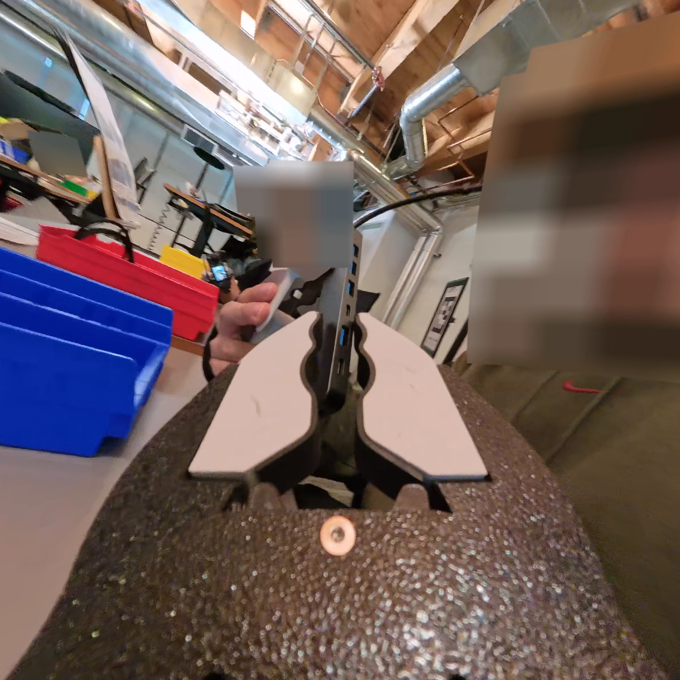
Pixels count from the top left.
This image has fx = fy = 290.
**Question:** Is the point at <339, 474> at less than 0.22 meters from the camera?
**Answer:** No.

**Question:** Ranking the point at <411, 578> and the point at <54, 102> by distance from the camera, which comes out farther? Answer in a sentence.
**Answer:** The point at <54, 102> is further.

**Question:** Estimate how far the point at <411, 578> lies from the point at <91, 50> in the physical scene. In m, please. Answer in a sentence.
**Answer:** I'd say 7.19 meters.

